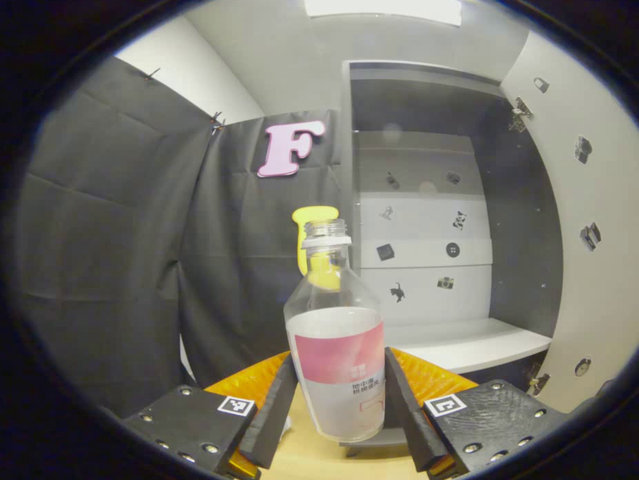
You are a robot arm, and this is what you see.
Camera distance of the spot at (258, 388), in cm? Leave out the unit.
8.5
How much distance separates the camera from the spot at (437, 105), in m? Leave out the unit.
0.400
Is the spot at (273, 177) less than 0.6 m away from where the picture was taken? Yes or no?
no
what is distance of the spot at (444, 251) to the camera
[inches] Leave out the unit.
20.6
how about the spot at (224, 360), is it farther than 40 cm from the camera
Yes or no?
yes
